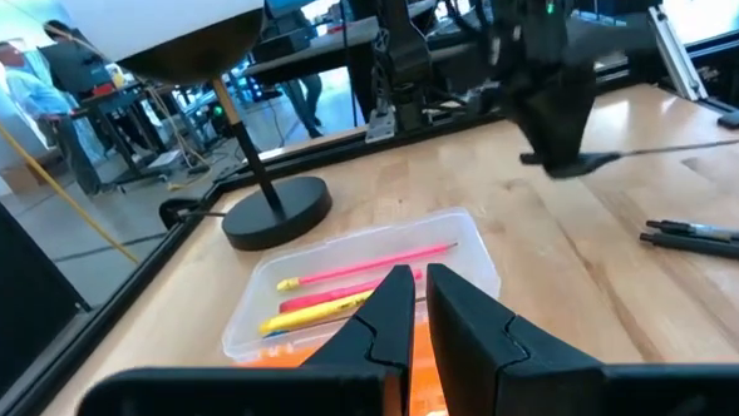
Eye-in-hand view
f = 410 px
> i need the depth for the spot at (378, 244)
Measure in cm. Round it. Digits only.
41
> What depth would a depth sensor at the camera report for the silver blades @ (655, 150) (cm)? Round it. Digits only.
44
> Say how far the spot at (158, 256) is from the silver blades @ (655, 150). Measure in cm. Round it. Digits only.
64
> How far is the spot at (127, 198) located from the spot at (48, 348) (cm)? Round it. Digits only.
230
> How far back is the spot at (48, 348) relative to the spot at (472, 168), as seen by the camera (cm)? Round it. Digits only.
163
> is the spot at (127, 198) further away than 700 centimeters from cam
no
